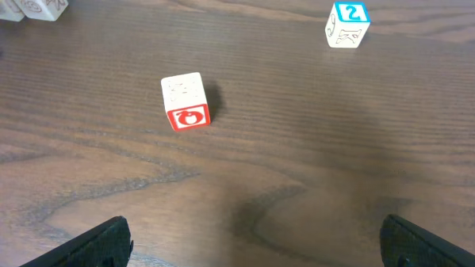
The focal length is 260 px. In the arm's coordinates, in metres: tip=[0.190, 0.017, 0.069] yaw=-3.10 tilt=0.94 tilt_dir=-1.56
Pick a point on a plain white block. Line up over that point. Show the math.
Plain white block: at (46, 14)
Where the gripper would land: (246, 256)
Offset right in the image: about -0.198 m
Offset up in the image: about 0.213 m
Image right, in the arm's axes = (cos(yaw), sin(yaw)) = (cos(-3.10), sin(-3.10)) = (-0.999, -0.042)
Image up, in the arm's axes = (-sin(yaw), cos(yaw)) = (0.042, -0.999)
Move = offset right * image right + offset up * image up = -0.198 * (-0.999, -0.042) + 0.213 * (0.042, -0.999) = (0.207, -0.204) m
New position = tip + move = (0.190, 0.017) + (0.207, -0.204) = (0.397, -0.187) m
Distance to move = sqrt(0.207^2 + (-0.204)^2) = 0.291 m
Lined up to begin with (within 0.02 m)? 0.291 >= 0.02, so no
